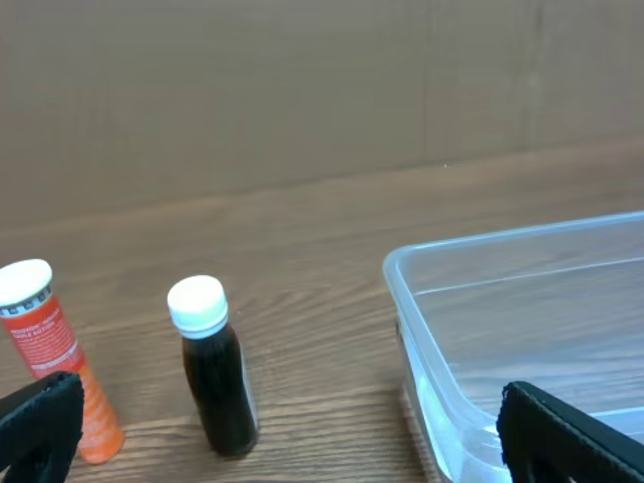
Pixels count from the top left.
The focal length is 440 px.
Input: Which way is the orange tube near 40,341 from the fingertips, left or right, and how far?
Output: 5.0 inches left
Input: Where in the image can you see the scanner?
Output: no scanner visible
